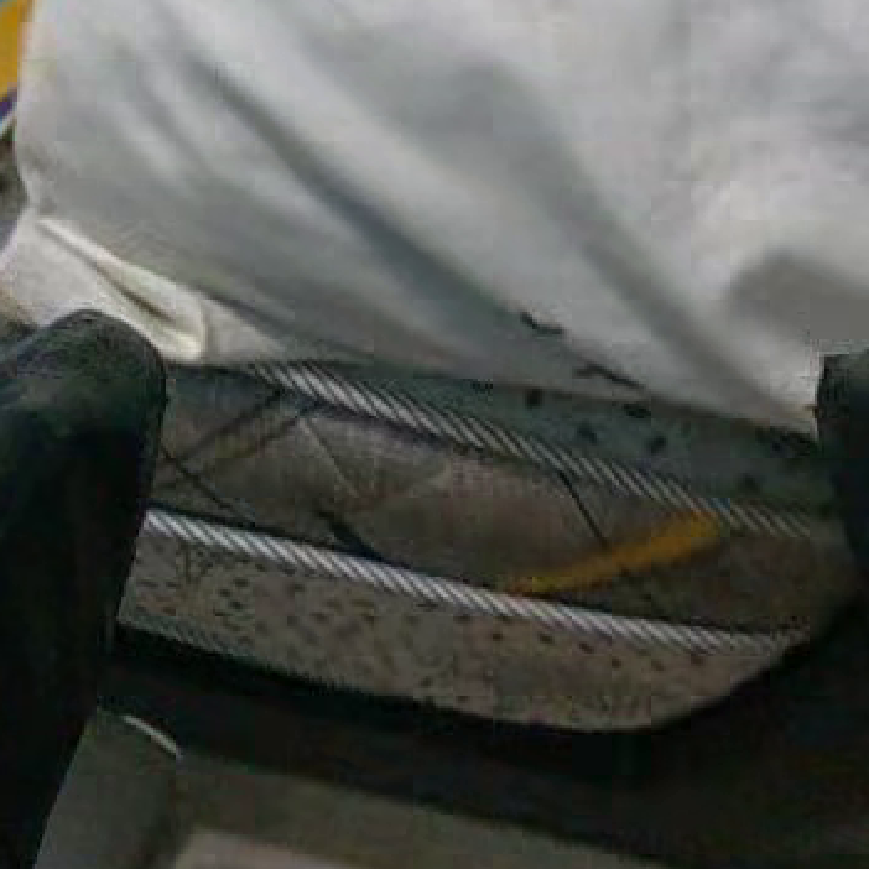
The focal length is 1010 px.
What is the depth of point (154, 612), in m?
0.41
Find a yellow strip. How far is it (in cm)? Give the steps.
Position in the image: (674, 543)
Endpoints: (527, 593), (716, 528)
Size in pixels = sqrt((716 - 527)**2 + (593 - 528)**2) = 200 px
True size ~ 6.5 cm
Depth = focal length * true size / size in pixels = 1010 * 6.5 / 200 = 32.8 cm
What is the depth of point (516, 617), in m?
0.34
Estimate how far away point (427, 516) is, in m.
0.31
